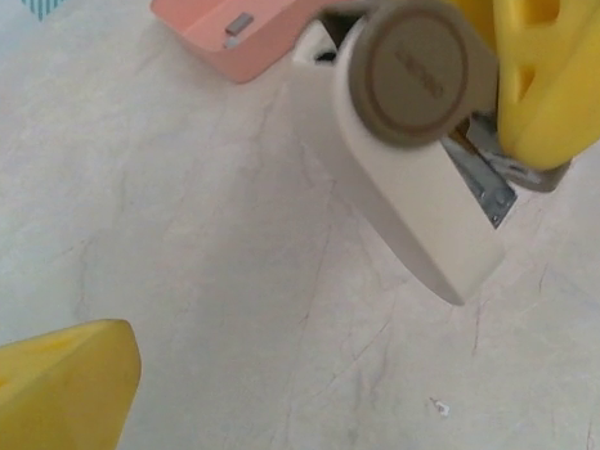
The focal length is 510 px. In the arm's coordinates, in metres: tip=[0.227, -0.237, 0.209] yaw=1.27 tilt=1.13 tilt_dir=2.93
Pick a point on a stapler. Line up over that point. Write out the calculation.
Stapler: pixel (413, 156)
Going straight down, the gripper lands: below the picture
Error right in the picture ≈ 0.011 m
Error up in the picture ≈ 0.026 m
Picture right, in the arm's axes = (cos(yaw), sin(yaw)) = (cos(1.27), sin(1.27)) = (0.296, 0.955)
Picture up, in the arm's axes = (-sin(yaw), cos(yaw)) = (-0.955, 0.296)
Move = error right · picture right + error up · picture up = 0.011 · (0.296, 0.955) + 0.026 · (-0.955, 0.296) = (-0.022, 0.018) m
Goal = tip + move = (0.227, -0.237) + (-0.022, 0.018) = (0.205, -0.219) m
Distance to move = √((-0.022)² + 0.018²) = 0.028 m
Lined up already (within 0.02 m)? 0.028 ≥ 0.02, so no
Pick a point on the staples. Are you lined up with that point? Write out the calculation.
Staples: pixel (238, 23)
Going straight down, the gripper lands: below the picture
Error right in the picture ≈ -0.163 m
Error up in the picture ≈ 0.364 m
Picture right, in the arm's axes = (cos(yaw), sin(yaw)) = (cos(1.27), sin(1.27)) = (0.296, 0.955)
Picture up, in the arm's axes = (-sin(yaw), cos(yaw)) = (-0.955, 0.296)
Move = error right · picture right + error up · picture up = -0.163 · (0.296, 0.955) + 0.364 · (-0.955, 0.296) = (-0.396, -0.048) m
Goal = tip + move = (0.227, -0.237) + (-0.396, -0.048) = (-0.169, -0.285) m
Distance to move = √((-0.396)² + (-0.048)²) = 0.399 m
Lined up (within 0.02 m)? 0.399 ≥ 0.02, so no
